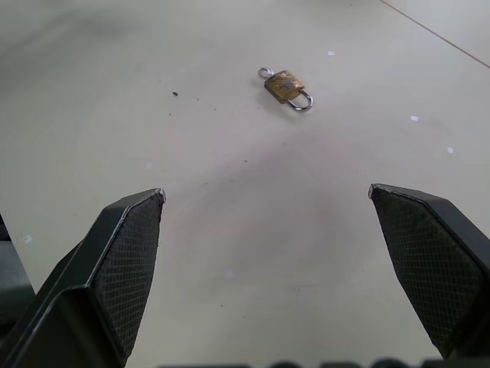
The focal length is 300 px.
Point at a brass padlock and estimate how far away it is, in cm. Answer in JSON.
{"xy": [283, 84], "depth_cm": 21.5}
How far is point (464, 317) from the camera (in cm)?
6.1
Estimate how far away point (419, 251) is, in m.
0.075
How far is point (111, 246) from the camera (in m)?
0.064
